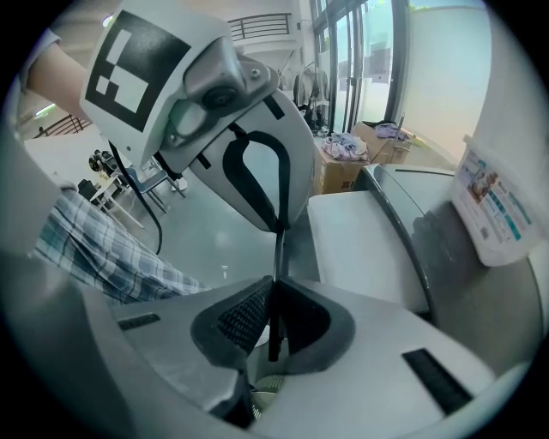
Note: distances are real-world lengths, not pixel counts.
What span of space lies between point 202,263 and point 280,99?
4.404 ft

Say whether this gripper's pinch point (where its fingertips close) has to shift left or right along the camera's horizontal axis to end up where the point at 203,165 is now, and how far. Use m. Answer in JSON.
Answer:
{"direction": "left", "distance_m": 0.062}

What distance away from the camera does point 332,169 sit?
92.6cm

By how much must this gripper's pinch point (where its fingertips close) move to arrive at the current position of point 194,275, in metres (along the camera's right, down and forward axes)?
(-0.769, 0.509, 0.911)

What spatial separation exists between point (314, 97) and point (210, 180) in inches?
120.12

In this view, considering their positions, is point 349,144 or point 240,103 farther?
point 349,144

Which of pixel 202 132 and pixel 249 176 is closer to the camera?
pixel 202 132

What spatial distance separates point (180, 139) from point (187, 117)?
0.020 m

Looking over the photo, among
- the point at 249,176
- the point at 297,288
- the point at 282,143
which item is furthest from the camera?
the point at 249,176

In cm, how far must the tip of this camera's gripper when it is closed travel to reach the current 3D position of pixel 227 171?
10.2

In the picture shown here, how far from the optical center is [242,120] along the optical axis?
9.0 cm

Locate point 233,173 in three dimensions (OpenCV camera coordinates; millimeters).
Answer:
(-41, -39, 115)

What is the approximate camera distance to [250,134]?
9.7 cm

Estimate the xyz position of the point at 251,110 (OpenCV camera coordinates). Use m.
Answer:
(-0.021, -0.084, 0.085)

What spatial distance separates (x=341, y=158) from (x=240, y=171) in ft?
3.215

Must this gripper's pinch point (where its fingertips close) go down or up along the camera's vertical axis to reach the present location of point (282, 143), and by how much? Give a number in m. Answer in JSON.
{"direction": "up", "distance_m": 0.112}

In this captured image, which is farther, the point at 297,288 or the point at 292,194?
the point at 292,194

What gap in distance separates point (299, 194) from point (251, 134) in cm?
6.7

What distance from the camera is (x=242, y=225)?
1.303 meters

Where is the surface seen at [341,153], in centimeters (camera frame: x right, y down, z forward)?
(47.0, -45.1, 83.7)

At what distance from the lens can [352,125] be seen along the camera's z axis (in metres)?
1.646

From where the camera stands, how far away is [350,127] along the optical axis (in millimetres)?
1716

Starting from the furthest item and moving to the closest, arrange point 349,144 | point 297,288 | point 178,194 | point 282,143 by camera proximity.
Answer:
1. point 178,194
2. point 349,144
3. point 282,143
4. point 297,288

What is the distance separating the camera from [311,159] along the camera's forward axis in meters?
0.103

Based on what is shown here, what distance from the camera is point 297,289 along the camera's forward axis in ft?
0.221

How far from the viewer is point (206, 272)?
1.032m
